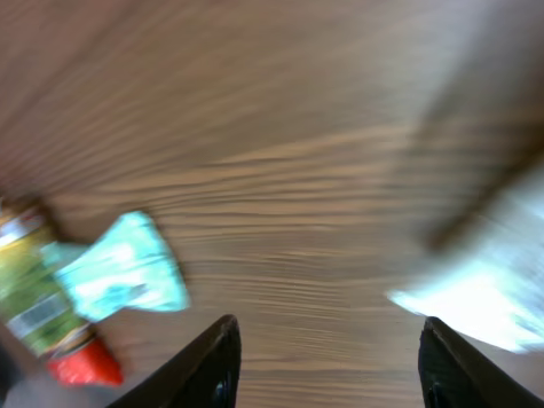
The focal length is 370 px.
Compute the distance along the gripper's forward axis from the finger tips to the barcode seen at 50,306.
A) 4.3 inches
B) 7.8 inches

B

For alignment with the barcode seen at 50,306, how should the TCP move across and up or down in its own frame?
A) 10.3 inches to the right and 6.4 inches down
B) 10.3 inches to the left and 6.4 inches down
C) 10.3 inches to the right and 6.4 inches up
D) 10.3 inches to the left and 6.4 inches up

B

